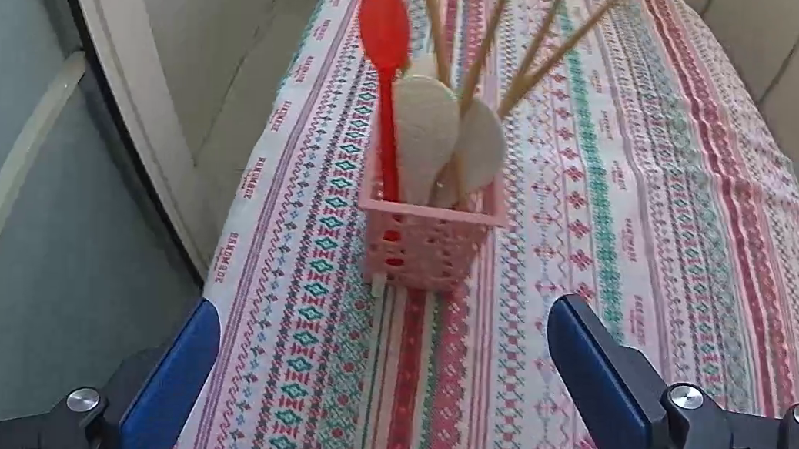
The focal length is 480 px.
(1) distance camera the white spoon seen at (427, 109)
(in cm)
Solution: 25.2cm
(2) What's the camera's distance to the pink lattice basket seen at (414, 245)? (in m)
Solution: 0.272m
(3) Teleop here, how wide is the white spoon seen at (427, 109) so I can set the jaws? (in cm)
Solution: 3.4cm
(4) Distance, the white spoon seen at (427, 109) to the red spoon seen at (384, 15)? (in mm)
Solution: 59mm
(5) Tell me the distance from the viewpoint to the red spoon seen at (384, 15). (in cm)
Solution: 21.5cm
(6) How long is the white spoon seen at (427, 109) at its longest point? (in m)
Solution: 0.064m
